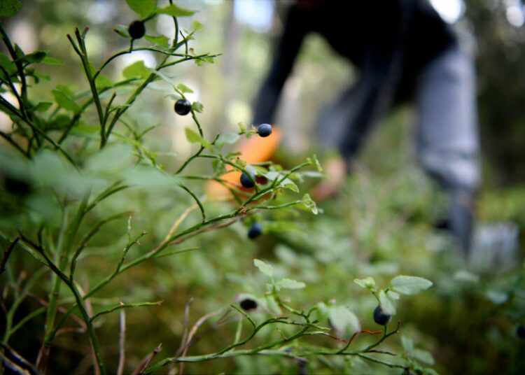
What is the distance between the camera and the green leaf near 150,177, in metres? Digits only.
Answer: 0.177
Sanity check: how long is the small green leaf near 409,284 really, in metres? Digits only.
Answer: 0.021
